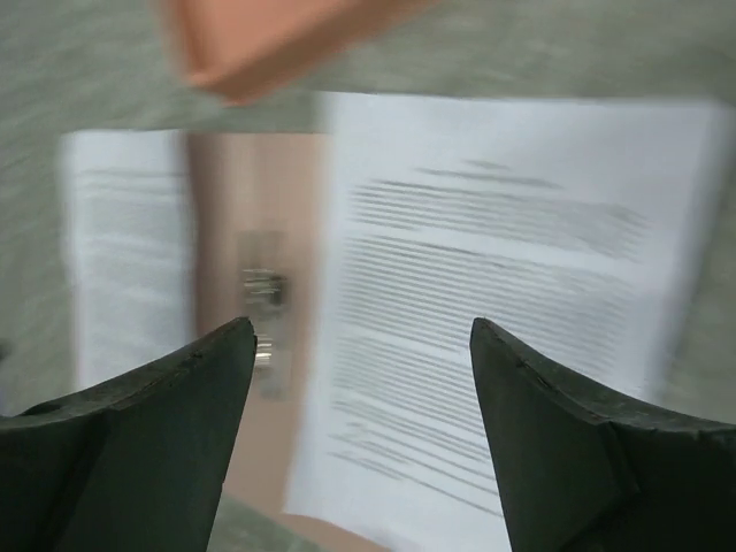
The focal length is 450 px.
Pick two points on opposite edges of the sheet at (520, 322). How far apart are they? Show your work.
True size: about 21.6 cm
Endpoints: (320, 303), (675, 337)
Apparent size = sqrt((675 - 320)^2 + (337 - 303)^2) = 357 px
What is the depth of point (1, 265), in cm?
57.6
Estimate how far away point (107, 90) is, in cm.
42.9
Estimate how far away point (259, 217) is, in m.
0.35
